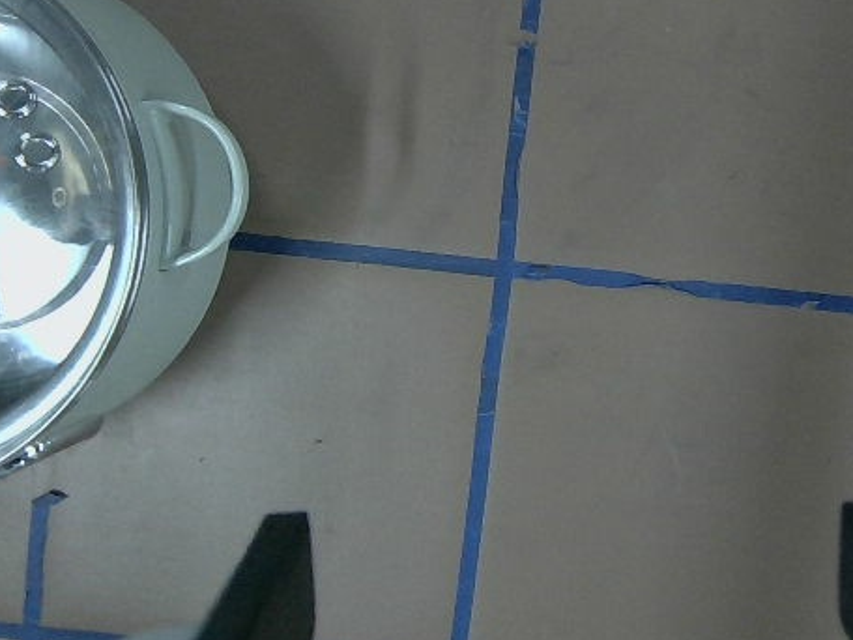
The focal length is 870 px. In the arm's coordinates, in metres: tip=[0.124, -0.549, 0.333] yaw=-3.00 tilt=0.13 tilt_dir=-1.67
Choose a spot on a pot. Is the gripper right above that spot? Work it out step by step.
Pot: at (75, 176)
Spot straight below the gripper: (511, 324)
Gap right in the image: about -0.222 m
Gap up in the image: about 0.087 m
Image right, in the arm's axes = (cos(yaw), sin(yaw)) = (cos(-3.00), sin(-3.00)) = (-0.990, -0.141)
Image up, in the arm's axes = (-sin(yaw), cos(yaw)) = (0.141, -0.990)
Move = gap right * image right + gap up * image up = -0.222 * (-0.990, -0.141) + 0.087 * (0.141, -0.990) = (0.232, -0.055) m
Goal = tip + move = (0.124, -0.549) + (0.232, -0.055) = (0.356, -0.604) m
Length of the move = sqrt(0.232^2 + (-0.055)^2) = 0.238 m
Lined up (within 0.02 m)? 0.238 >= 0.02, so no
